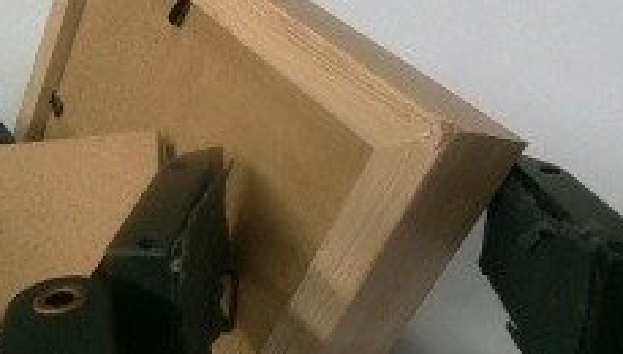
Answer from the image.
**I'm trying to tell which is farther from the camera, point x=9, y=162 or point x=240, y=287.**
Point x=9, y=162 sits farther back.

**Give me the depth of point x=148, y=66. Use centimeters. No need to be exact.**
Estimated at 13 cm.

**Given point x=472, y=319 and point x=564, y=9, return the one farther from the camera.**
That would be point x=564, y=9.

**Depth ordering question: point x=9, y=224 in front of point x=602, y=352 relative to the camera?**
No.

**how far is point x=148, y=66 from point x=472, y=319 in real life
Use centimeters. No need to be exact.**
That's roughly 10 cm.

